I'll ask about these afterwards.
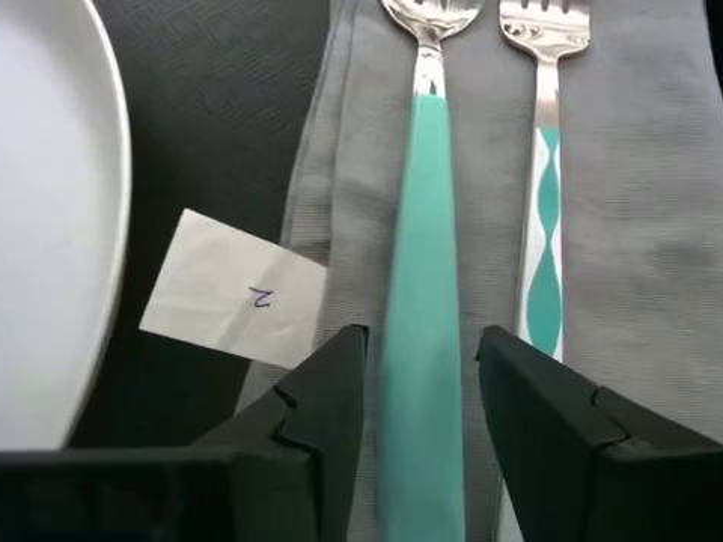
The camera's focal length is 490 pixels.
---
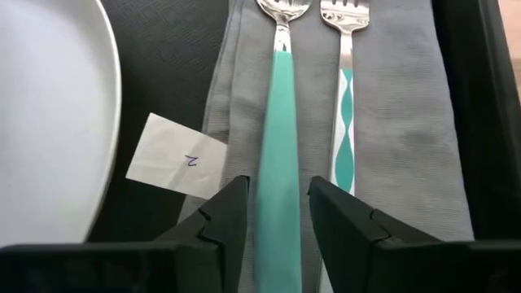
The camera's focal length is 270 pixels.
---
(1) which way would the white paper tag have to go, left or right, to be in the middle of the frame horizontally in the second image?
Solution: Right.
